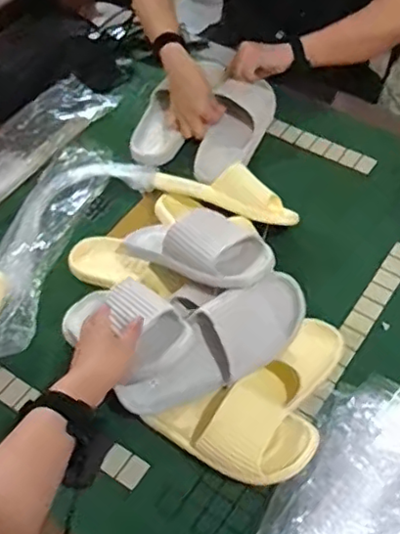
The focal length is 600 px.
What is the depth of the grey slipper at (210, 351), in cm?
79.5
